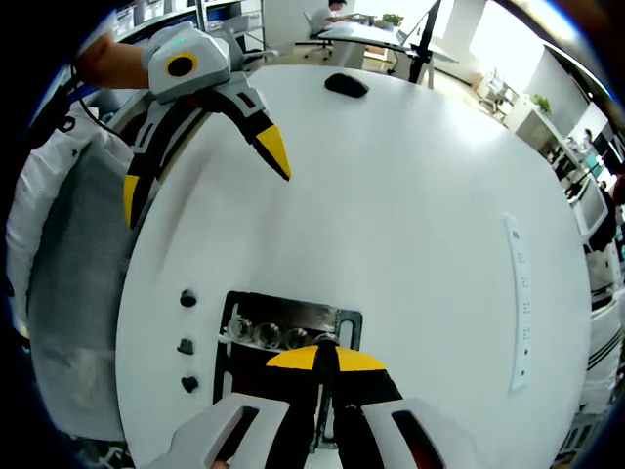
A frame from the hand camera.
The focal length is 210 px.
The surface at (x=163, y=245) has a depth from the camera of eight inches.
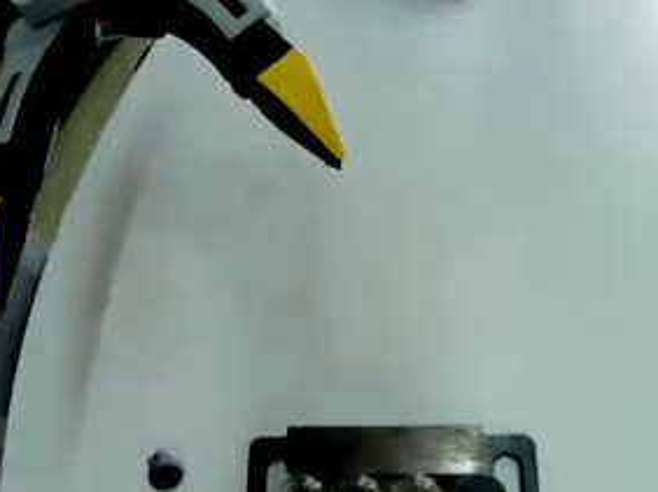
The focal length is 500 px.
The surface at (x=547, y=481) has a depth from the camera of eight inches.
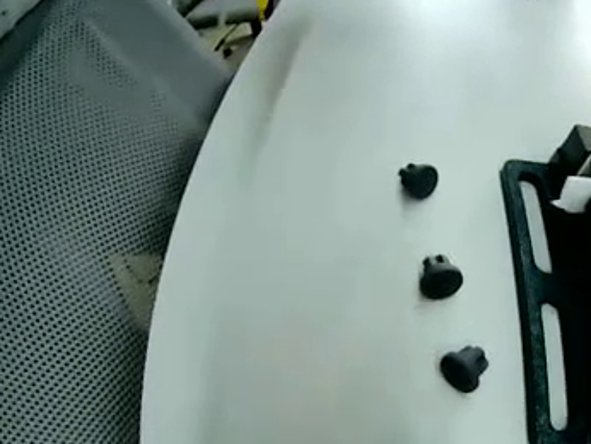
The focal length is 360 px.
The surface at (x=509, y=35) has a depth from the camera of ten inches.
